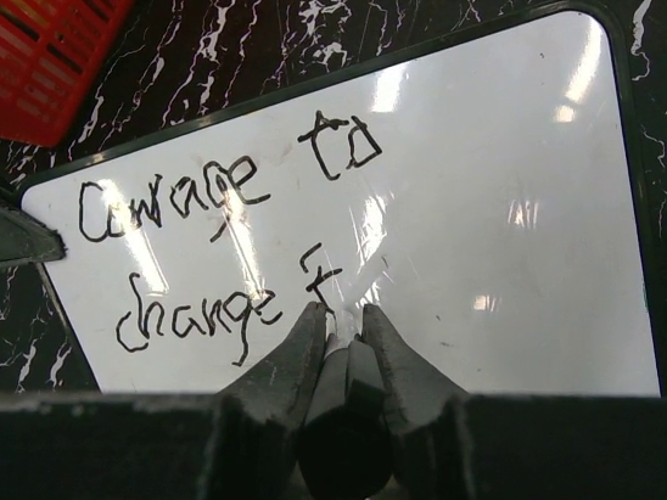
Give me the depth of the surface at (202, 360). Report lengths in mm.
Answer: I'd say 256mm.
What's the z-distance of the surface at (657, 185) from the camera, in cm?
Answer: It's 27.6cm away.
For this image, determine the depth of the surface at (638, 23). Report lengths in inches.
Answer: Depth: 12.4in.
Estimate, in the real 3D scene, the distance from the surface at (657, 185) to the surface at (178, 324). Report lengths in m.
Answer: About 0.288m.
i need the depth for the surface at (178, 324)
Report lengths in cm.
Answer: Maybe 25.4cm.
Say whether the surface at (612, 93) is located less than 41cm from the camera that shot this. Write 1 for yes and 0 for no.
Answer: 1
